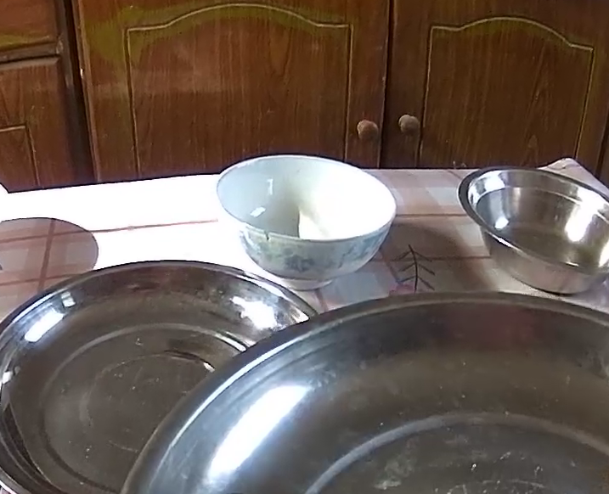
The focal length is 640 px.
[request] Tell me which of the spot at (329, 427) and the steel bowl seen at (554, 230) is more distant from the lens.
[reply] The steel bowl seen at (554, 230) is the farther one.
[request] the spot at (183, 456) or the spot at (369, 390) nearer to camera
[reply] It looks like the spot at (183, 456) is nearer.
[request] What distance separates the spot at (508, 221) from the camera, in centimeters? Round it.
[reply] Close to 55cm.
[request] Pick the nearer of the spot at (426, 441) and the spot at (18, 231).
[reply] The spot at (426, 441) sits closer.
[request] Work out how far the spot at (492, 384) is from the camera's viewpoint. (in centimeters) Round it.
[reply] Maybe 21cm.
